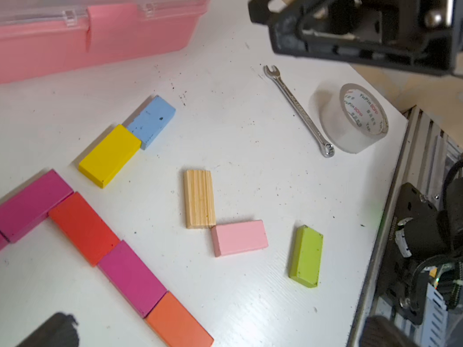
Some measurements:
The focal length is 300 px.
How far forward is the yellow block at column 117, row 148, measured from the fingertips along where the gripper points? No need to be exact.
About 21 centimeters along the axis.

Work out how far left or right the green block at column 308, row 238 is from the claw. No need to be exact.
That's 10 centimeters right.

Which way should I jog the tool to line it up with the blue block at column 152, row 119, left or right?
The answer is left.

Horizontal alignment with the yellow block at column 117, row 148 requires moving which way, left or right?
Looks like left.

Is the wooden block at column 170, row 320 sitting left or right of the fingertips?
Easy: left.

